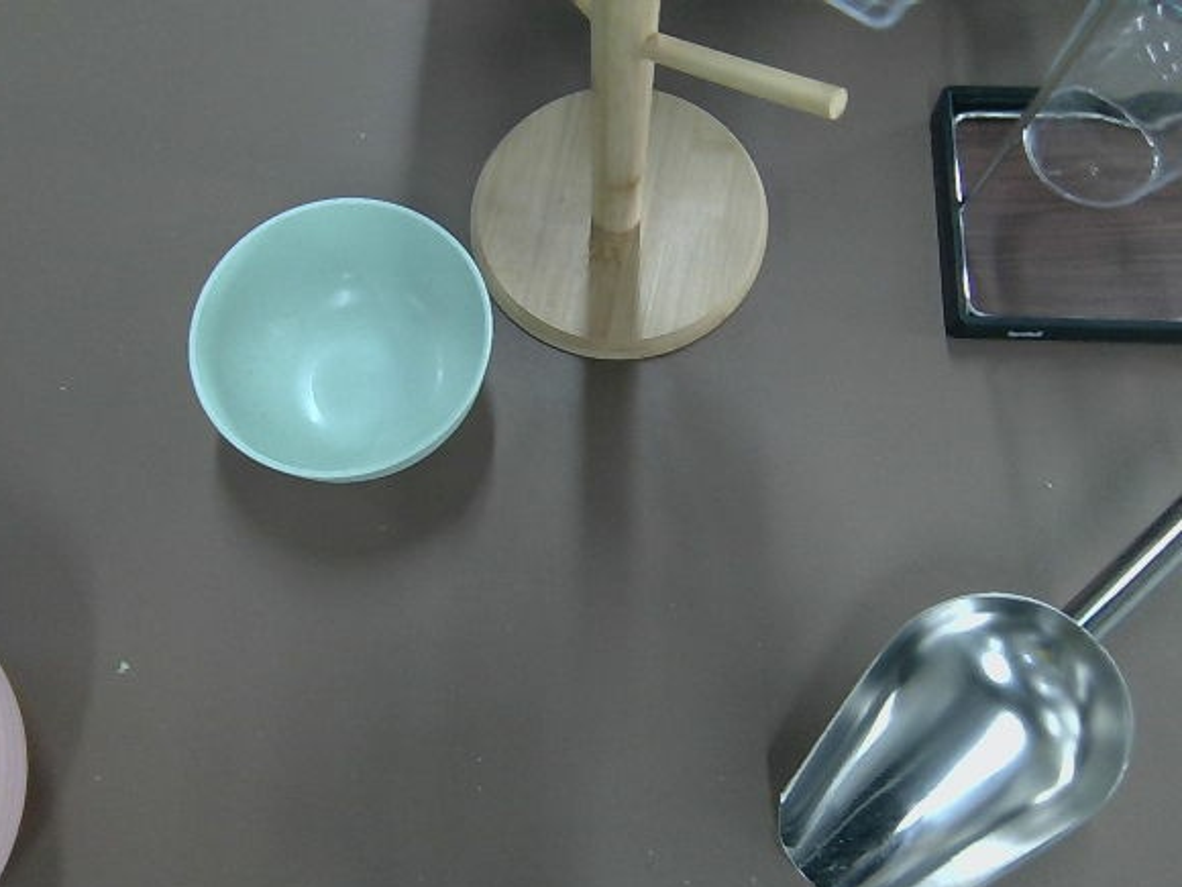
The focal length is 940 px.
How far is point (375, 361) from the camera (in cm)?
45.7
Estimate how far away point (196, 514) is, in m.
0.45
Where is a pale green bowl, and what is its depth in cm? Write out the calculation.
Position in the image: (341, 327)
Opposite edges: (190, 339), (490, 339)
Span in pixels = 490 - 190 = 300 px
True span ≈ 13.3 cm
Distance from the camera = focal length × true span / span in pixels = 940 × 13.3 / 300 = 41.7 cm
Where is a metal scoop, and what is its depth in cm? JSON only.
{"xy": [981, 743], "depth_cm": 38.5}
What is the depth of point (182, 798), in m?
0.42
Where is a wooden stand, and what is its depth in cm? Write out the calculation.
Position in the image: (618, 209)
Opposite edges: (520, 124), (763, 253)
Span in pixels = √((763 - 520)² + (253 - 124)²) = 275 px
True span ≈ 14.3 cm
Distance from the camera = focal length × true span / span in pixels = 940 × 14.3 / 275 = 48.9 cm
